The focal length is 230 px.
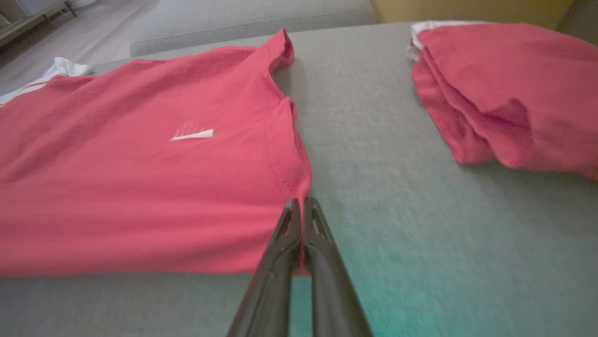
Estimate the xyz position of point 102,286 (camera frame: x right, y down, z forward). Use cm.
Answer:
(-10.6, 5.3, 11.9)

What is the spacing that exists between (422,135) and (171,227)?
6.50 inches

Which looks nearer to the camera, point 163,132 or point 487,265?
point 487,265

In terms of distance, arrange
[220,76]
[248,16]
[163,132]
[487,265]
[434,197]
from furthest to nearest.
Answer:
[248,16], [220,76], [163,132], [434,197], [487,265]

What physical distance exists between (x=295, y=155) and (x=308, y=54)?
6.73 inches

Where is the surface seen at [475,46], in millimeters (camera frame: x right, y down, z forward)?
(123, -98, 154)

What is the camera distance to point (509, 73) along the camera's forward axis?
0.416 feet

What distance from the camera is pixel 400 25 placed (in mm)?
287

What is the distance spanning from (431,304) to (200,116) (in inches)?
7.28

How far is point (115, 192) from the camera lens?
13.3 cm

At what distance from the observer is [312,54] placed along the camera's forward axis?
238mm

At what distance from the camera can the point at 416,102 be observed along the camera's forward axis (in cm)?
17.6

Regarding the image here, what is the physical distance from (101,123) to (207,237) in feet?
0.506

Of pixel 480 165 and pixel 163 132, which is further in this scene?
pixel 163 132

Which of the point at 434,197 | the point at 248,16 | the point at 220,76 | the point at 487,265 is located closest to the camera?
the point at 487,265

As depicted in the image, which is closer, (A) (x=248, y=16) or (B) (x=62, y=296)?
(B) (x=62, y=296)

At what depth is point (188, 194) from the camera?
0.128 metres

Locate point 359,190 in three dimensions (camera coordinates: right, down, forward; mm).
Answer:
(35, 2, 136)

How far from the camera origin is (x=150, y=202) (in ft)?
0.422

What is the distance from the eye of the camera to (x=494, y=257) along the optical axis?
0.111 metres

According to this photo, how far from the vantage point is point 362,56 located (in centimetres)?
22.7

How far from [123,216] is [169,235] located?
0.101ft

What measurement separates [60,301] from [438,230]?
0.207 metres
